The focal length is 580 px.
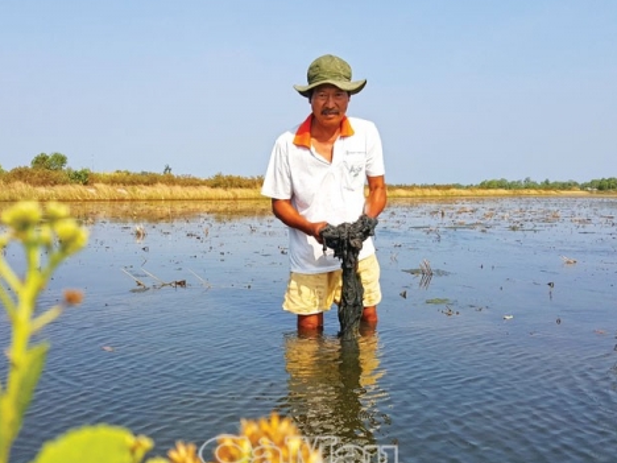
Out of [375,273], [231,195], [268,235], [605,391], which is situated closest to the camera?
[605,391]

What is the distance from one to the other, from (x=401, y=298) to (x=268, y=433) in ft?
26.3

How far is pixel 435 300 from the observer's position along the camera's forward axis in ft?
28.4

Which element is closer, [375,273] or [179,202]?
[375,273]

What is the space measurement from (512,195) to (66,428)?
73.5m

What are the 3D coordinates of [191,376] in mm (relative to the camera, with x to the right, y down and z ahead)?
(-976, 1214, 4862)

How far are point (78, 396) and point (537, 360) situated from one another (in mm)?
4030

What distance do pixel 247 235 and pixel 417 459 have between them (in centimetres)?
1547

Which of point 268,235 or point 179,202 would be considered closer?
point 268,235

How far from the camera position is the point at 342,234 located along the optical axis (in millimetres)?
4917

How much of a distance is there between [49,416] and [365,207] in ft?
10.3

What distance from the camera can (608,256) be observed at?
14355 millimetres

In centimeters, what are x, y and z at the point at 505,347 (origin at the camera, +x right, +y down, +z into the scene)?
(202, 119, 598)

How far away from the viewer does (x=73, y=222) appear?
2.28 feet

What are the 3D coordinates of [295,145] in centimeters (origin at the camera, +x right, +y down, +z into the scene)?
(-11, -76, 522)

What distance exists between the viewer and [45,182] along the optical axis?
121ft

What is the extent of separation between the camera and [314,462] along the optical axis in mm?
950

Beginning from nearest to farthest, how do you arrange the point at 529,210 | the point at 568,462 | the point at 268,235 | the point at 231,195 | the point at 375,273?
1. the point at 568,462
2. the point at 375,273
3. the point at 268,235
4. the point at 529,210
5. the point at 231,195

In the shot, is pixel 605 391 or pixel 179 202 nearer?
pixel 605 391

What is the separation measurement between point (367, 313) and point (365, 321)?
3.9 inches

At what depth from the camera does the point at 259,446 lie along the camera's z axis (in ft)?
3.27

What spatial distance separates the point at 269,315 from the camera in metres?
7.43

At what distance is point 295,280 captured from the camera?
5519 mm
